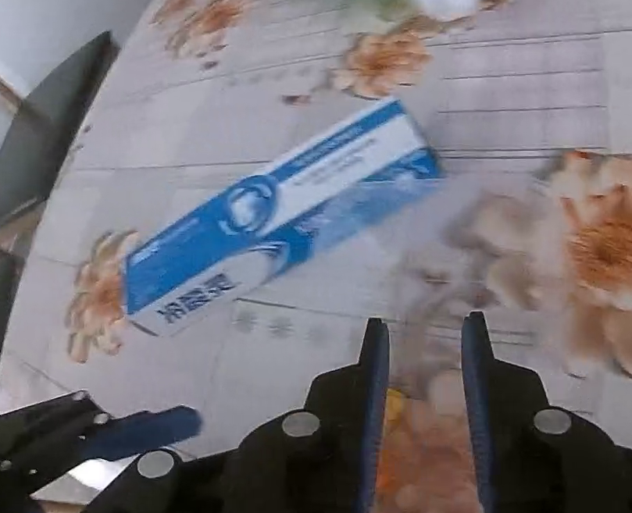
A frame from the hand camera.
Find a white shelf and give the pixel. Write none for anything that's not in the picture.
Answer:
none
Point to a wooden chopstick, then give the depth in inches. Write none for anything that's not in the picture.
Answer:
none
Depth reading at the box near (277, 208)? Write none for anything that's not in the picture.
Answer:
10.0 inches.
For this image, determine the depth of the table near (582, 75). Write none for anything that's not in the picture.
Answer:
9.2 inches.
